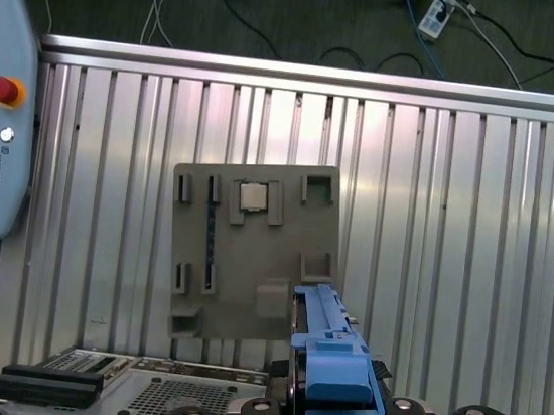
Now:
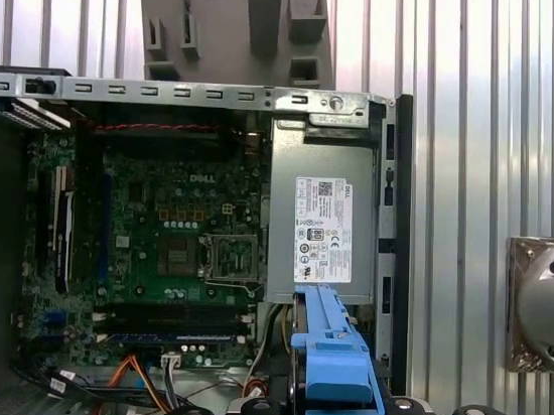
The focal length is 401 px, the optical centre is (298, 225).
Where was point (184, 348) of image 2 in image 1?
out of view
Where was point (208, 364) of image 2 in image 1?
out of view
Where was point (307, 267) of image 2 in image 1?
out of view
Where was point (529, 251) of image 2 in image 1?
out of view
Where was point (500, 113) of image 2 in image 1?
[495, 354]
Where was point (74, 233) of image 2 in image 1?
out of view
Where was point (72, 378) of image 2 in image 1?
out of view
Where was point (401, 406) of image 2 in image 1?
on the gripper
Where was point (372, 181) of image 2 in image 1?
out of view
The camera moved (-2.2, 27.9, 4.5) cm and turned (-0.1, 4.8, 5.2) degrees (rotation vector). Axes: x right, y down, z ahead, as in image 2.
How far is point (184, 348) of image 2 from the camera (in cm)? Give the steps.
Match in image 1: out of view, so can't triangulate
Depth ≈ 40.9 cm
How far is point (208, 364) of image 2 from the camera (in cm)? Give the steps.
Match in image 1: out of view, so can't triangulate
Depth ≈ 41.7 cm
